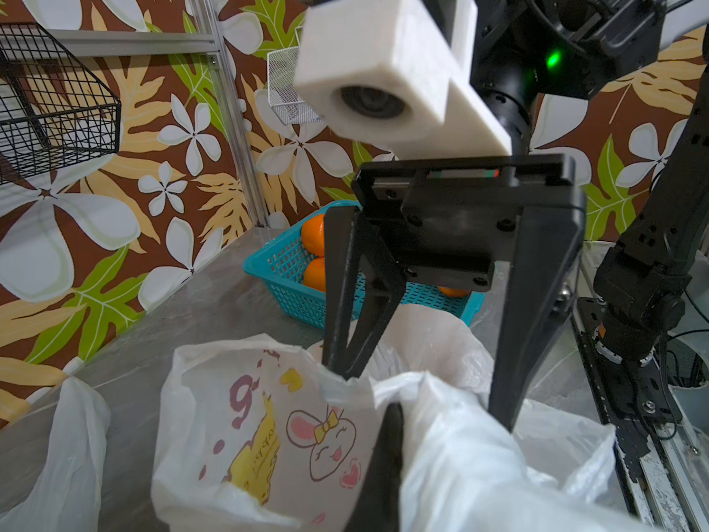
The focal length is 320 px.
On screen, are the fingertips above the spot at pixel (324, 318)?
no

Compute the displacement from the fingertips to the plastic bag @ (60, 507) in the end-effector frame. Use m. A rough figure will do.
left: 0.33, then down: 0.26, then forward: 0.10

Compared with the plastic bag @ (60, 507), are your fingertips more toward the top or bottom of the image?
top

